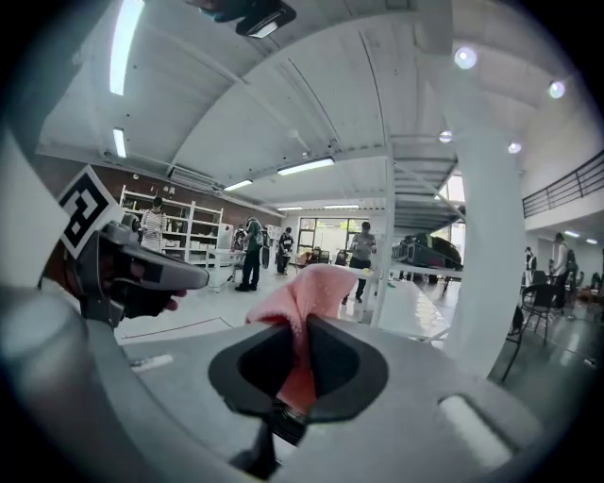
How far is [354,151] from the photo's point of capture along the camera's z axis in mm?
2190

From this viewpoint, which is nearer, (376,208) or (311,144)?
(311,144)

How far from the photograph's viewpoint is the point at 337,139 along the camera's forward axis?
1993 millimetres

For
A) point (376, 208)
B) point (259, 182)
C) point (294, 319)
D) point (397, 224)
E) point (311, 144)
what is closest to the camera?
point (294, 319)

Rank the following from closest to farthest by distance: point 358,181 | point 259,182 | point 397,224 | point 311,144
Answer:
point 397,224 < point 311,144 < point 358,181 < point 259,182

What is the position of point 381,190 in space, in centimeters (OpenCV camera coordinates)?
(213.2, -145.0, 348.6)

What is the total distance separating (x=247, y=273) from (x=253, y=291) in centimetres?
40.3

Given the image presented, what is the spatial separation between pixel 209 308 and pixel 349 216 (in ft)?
15.592

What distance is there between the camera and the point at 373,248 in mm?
2660

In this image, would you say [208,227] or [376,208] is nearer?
[208,227]

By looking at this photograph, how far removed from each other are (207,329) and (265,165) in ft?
10.779

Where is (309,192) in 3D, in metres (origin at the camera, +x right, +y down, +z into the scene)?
(0.169, -1.613, 4.433)

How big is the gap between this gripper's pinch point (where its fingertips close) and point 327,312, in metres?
0.029

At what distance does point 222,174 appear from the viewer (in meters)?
3.444

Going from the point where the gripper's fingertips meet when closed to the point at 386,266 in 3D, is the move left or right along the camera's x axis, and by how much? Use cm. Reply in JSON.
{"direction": "right", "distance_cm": 49.0}

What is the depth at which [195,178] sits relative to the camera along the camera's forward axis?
10.542 ft

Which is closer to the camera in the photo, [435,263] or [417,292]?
[435,263]

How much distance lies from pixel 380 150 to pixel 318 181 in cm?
188.8

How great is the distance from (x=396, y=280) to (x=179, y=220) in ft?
17.373

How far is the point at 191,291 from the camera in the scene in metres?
2.087

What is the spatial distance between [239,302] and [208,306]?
20.12 inches

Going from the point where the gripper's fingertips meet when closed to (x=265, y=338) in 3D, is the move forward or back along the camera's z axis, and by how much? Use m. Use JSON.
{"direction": "back", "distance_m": 0.038}

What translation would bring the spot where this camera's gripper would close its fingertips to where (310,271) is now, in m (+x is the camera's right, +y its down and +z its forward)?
(0.012, -0.028, 0.018)

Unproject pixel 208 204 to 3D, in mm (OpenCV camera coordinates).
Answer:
(-3038, -1233, 3948)

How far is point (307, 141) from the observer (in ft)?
7.117

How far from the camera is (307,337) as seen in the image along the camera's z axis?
9.7cm

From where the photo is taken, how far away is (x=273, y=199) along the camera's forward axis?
5.098 m
